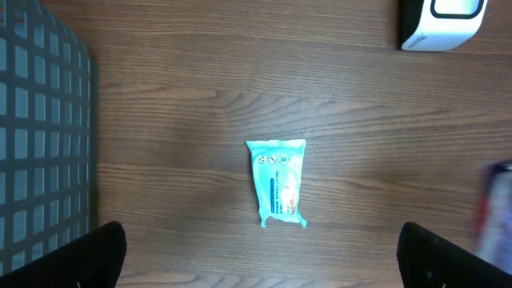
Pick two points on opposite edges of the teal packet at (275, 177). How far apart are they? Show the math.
Real size ≈ 11.5 cm
Opposite edges: (275, 140), (276, 218)
Size in pixels = √((276 - 275)² + (218 - 140)²) = 78 px
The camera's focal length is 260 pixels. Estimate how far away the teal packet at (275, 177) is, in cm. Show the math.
Depth = focal length · real size / size in pixels = 260 · 11.5 / 78 = 38.3 cm
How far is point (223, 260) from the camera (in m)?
0.398
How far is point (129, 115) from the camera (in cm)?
39.6
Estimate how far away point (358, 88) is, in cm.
41.1
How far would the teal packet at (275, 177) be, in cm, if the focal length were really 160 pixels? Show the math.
Depth = focal length · real size / size in pixels = 160 · 11.5 / 78 = 23.6 cm
